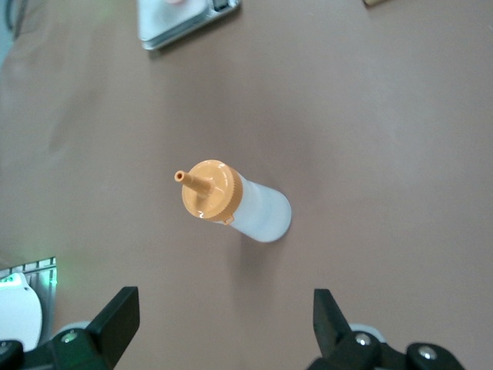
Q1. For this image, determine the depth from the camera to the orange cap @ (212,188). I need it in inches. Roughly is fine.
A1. 10 in from the camera.

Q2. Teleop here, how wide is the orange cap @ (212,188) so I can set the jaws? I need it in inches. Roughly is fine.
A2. My estimate is 2 in.

